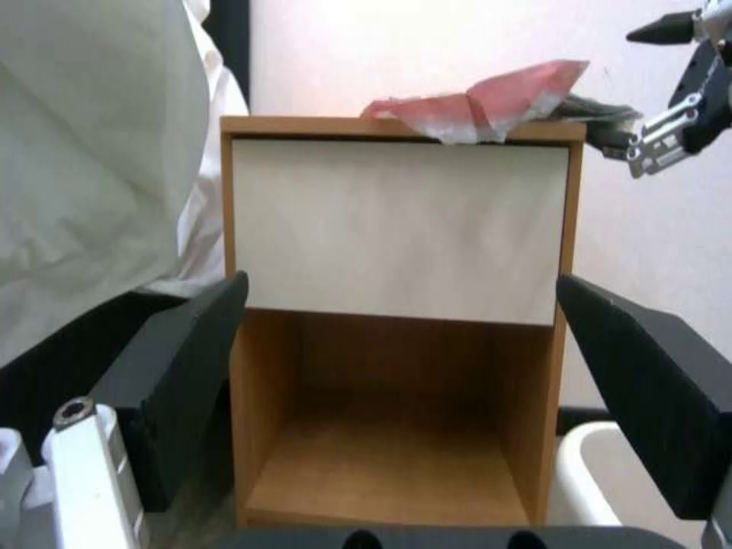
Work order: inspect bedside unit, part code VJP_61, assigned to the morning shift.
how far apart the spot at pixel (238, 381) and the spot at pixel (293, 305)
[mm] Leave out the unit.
107
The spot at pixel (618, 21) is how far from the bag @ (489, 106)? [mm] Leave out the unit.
570
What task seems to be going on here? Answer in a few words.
Possibly handling the packets on the furniture
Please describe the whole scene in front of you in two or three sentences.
A small wood-coloured piece of furniture with a pale front panel and an open compartment below stands against a light wall, with crumpled reddish and dark packaging on top. Dark gripper fingers reach in from both sides, and part of another robotic device shows at the upper right. Pale, draped material fills the upper left.
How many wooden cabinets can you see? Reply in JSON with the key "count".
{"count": 1}
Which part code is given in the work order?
The part code in the work order is VJP_61.
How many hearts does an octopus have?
An octopus has three hearts.
